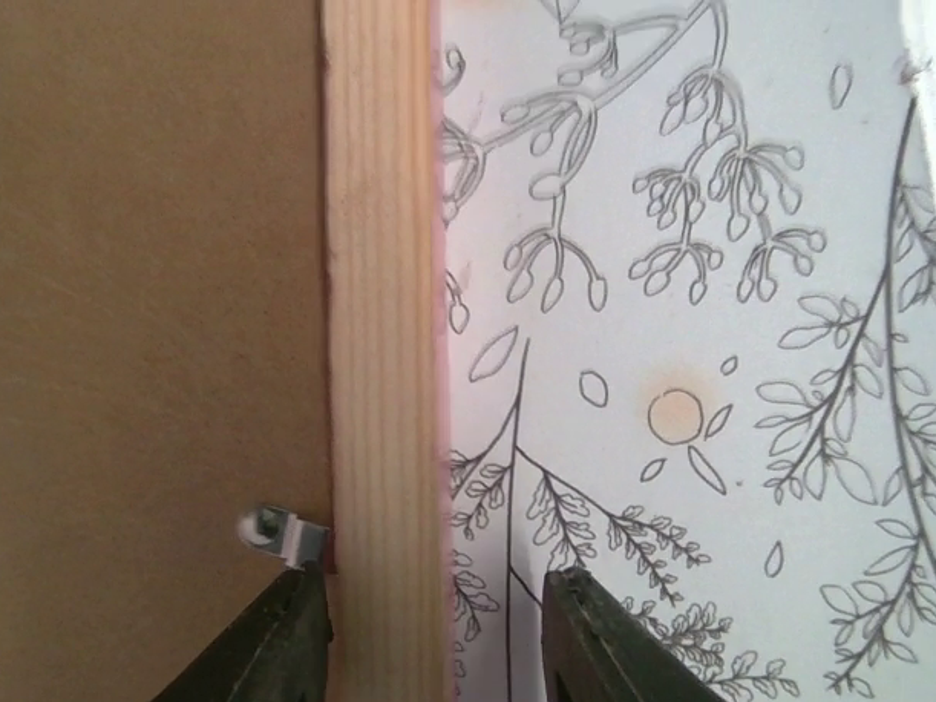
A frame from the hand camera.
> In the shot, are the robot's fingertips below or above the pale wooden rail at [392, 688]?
above
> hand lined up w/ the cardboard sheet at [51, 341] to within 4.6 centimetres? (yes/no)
no
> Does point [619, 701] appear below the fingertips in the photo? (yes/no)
yes
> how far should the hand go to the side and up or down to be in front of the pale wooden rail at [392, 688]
left by 0.6 centimetres, down by 1.7 centimetres
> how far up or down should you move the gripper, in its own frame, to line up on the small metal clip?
up by 0.2 centimetres
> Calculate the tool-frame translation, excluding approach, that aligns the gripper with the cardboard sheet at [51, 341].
left by 6.6 centimetres, up by 2.8 centimetres
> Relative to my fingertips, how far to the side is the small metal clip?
left by 2.5 centimetres
